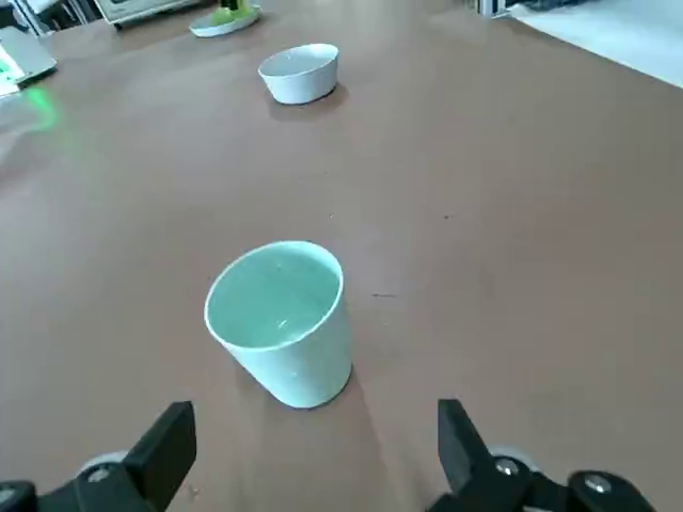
Operator: For alignment with the cup at 273,308, what lateral step should the arm take?
Robot: left: 38 millimetres
Operator: Determine if the end effector, advanced 250 millimetres along its pointing direction, would still be short of the cup at 273,308.
Robot: no
Operator: In the tool frame, what's the up-or-down component of the offset to the cup at 273,308 from the tool axis?
Robot: up: 7 millimetres
